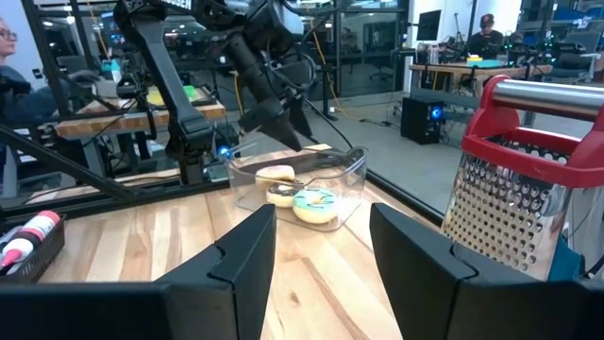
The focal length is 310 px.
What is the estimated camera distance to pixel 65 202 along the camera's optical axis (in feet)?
2.064

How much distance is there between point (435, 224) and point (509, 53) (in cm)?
351.9

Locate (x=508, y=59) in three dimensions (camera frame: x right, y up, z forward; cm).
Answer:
(214.6, 113.2, 315.0)

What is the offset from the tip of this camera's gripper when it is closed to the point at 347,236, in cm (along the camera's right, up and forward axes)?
(6.6, -9.4, 39.6)

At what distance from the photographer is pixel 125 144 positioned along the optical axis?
2732 mm

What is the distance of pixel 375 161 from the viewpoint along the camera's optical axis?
315.3 centimetres

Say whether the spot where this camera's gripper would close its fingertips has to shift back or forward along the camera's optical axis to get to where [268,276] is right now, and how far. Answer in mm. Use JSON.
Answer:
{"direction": "back", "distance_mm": 18}

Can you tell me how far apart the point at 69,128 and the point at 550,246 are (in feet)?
5.839

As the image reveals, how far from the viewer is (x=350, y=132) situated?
4155 millimetres

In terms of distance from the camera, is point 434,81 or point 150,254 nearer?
point 150,254

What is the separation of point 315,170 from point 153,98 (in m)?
1.210

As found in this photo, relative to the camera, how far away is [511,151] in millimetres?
256

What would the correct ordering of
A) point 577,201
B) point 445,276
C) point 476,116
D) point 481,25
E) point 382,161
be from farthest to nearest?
1. point 481,25
2. point 382,161
3. point 476,116
4. point 577,201
5. point 445,276

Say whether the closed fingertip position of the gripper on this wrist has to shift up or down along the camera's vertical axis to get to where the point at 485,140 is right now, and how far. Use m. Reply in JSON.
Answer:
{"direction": "up", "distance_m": 0.045}

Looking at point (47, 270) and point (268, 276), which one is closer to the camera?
point (268, 276)

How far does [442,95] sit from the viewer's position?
3.553 metres

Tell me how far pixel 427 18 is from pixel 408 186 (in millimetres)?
2394

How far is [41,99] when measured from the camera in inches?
62.37

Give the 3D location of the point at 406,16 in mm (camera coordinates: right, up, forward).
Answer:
(1718, 2481, 4989)

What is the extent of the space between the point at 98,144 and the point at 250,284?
5.944 ft

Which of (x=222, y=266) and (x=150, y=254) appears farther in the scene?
(x=150, y=254)

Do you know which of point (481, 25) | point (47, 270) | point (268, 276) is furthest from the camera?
point (481, 25)

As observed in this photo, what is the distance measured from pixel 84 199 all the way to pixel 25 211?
10.6 cm

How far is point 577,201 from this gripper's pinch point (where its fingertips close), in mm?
233

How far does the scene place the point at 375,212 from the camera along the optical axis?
0.100m

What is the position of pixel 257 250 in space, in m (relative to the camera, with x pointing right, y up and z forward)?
(-0.011, -0.020, 0.076)

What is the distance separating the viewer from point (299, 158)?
0.815m
